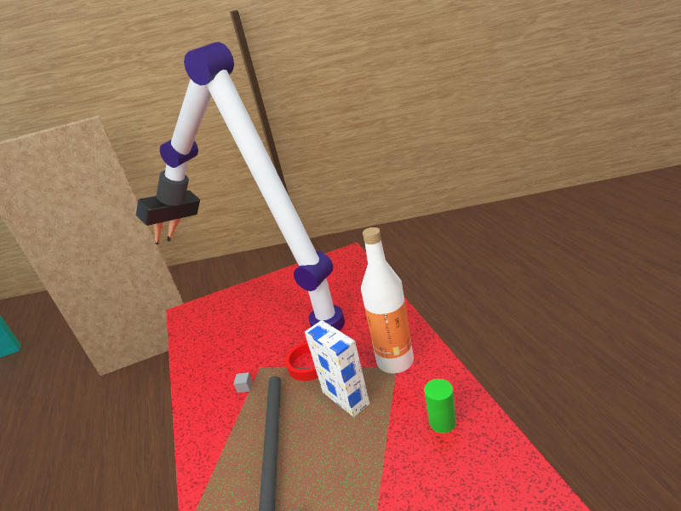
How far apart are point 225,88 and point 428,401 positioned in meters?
0.652

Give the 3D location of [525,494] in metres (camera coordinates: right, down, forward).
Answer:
(0.269, 0.347, 0.715)

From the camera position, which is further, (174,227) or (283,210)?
(174,227)

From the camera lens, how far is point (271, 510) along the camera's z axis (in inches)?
29.49

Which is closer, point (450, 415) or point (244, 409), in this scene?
point (450, 415)

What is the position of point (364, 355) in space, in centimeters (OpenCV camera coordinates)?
(5.1, 20.9, 102.5)

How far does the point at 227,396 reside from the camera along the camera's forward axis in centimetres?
100.2

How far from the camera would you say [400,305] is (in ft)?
2.939

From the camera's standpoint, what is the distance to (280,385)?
3.213 feet

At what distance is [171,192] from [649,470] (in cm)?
169.8

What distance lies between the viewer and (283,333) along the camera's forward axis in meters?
1.141

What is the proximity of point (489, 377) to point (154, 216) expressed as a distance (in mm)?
1494

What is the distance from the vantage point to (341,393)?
2.899ft

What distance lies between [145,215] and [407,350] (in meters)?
0.708

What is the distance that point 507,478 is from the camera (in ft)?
2.431

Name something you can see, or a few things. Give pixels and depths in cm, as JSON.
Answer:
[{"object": "block", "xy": [243, 382], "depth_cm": 98.8}, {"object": "cylinder", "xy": [440, 405], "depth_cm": 79.5}, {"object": "bottle", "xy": [385, 308], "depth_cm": 88.3}, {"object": "box", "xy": [338, 367], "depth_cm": 83.6}]

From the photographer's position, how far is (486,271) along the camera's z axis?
105.33 inches
